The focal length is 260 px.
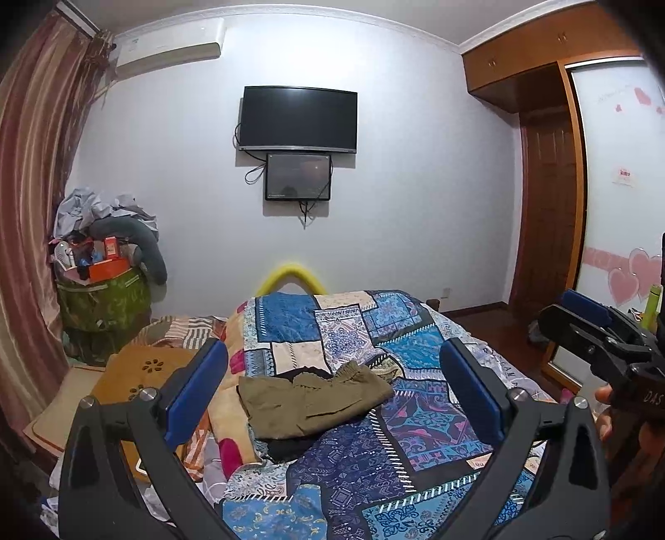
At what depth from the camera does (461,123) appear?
1.676m

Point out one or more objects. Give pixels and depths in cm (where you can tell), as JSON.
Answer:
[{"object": "blue patchwork quilt", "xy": [374, 469], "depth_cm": 28.9}, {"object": "TV", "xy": [299, 120], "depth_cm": 134.8}, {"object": "wardrobe", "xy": [615, 199]}, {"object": "black garment", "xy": [291, 446], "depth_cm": 40.7}]

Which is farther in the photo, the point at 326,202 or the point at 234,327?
the point at 326,202

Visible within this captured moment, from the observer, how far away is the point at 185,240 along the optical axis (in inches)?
56.35

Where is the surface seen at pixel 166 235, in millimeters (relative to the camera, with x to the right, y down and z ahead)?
(-1088, -207, 1387)

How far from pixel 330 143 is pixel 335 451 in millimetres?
1520

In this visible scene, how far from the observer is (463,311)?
2119 millimetres

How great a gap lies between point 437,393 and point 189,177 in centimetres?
166.0

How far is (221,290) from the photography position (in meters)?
1.565

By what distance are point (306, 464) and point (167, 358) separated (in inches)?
22.74

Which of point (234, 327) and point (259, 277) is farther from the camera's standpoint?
point (259, 277)

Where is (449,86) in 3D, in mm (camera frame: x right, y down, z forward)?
(961, -1511, 1563)

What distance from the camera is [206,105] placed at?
1.243m

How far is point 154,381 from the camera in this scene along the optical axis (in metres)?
0.535

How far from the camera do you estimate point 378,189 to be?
165.4 centimetres

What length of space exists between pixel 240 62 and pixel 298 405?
6.191 ft

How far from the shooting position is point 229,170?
4.598ft

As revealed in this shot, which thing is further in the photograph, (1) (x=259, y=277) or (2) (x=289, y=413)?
(1) (x=259, y=277)
